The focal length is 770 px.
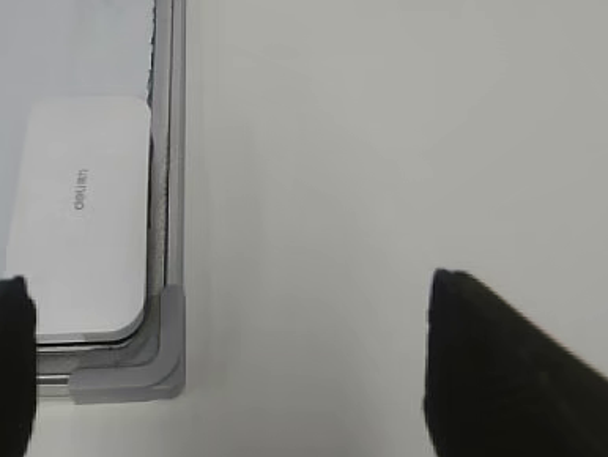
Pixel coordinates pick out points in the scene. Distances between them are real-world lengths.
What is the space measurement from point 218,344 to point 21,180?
120 mm

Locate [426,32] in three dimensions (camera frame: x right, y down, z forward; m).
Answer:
(0.075, -0.120, 0.474)

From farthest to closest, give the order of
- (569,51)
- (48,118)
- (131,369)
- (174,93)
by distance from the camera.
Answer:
(569,51) > (174,93) > (48,118) > (131,369)

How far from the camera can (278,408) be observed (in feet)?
1.123

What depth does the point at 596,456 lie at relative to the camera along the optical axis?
0.255 feet

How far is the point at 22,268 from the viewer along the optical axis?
0.327 metres

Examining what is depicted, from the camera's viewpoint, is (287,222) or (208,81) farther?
(208,81)

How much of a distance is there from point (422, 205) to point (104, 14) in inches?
8.69

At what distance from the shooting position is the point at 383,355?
1.182ft

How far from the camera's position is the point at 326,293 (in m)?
0.374

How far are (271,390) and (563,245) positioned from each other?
165 millimetres

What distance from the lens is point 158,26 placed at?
1.479 ft

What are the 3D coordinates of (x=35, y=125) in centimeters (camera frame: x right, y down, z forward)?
(-13.4, -5.1, 37.5)

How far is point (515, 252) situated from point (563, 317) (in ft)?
0.123

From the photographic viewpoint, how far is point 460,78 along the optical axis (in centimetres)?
45.6

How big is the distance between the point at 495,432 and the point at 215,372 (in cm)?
25.8

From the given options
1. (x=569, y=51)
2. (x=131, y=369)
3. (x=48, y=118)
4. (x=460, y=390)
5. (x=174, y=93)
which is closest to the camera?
(x=460, y=390)

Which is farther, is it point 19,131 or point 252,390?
point 19,131

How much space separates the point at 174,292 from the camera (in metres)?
0.351

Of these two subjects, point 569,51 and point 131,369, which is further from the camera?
point 569,51

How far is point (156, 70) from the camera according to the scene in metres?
0.431

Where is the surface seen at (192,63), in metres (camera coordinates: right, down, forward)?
(-0.065, -0.097, 0.445)

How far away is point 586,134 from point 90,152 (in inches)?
10.61
